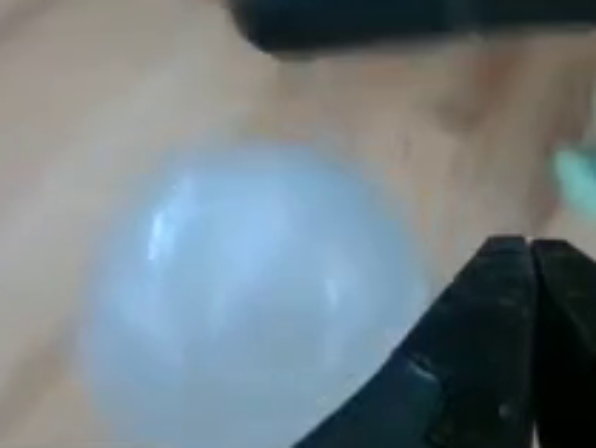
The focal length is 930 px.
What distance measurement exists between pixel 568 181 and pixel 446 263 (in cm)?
6.4

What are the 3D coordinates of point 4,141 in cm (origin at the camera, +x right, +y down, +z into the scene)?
(-10.4, -3.1, 34.5)

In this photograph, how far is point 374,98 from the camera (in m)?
0.375

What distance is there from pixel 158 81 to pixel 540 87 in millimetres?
160

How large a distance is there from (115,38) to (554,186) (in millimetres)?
189

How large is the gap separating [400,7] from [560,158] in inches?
8.61

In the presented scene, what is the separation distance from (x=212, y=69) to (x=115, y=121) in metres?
0.047

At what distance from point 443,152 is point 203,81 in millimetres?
100

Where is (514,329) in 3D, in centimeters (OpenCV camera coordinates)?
(1.9, 0.9, 7.9)

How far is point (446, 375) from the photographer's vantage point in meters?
0.071

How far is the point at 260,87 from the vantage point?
373 millimetres

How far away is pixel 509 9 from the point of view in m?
0.162

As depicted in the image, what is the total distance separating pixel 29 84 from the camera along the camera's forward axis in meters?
0.365

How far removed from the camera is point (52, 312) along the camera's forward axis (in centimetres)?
29.9

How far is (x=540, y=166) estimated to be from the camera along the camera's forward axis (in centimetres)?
35.5

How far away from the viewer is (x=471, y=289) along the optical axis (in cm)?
8.8

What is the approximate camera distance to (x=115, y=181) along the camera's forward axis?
0.336m

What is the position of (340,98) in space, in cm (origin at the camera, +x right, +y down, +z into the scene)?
(1.8, -5.1, 37.3)
